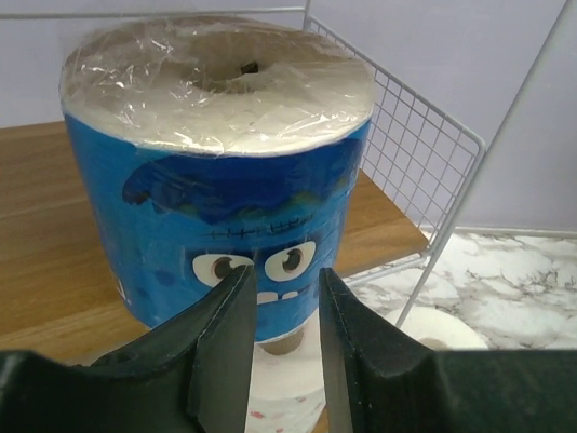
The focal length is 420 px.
estimated depth of the surface at (523, 192): 63.7 cm
distance from the surface at (253, 301) to the surface at (523, 192): 62.4 cm
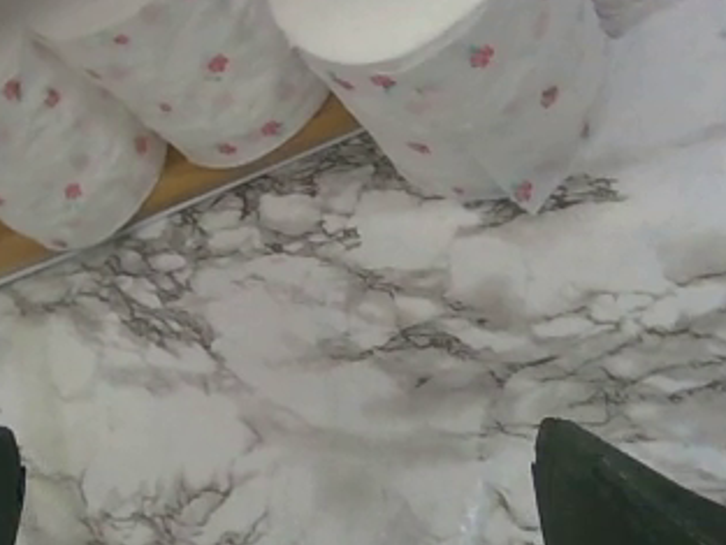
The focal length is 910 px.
estimated depth of the surface at (483, 532): 35.9 cm
distance from the surface at (202, 302) to the surface at (483, 532): 19.4 cm
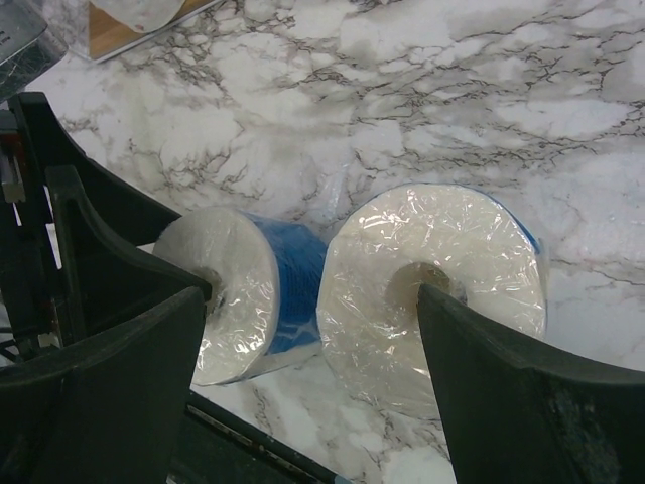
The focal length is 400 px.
estimated depth of the surface at (231, 225): 23.8 cm
distance from the surface at (143, 437) to the surface at (517, 360): 9.0 cm
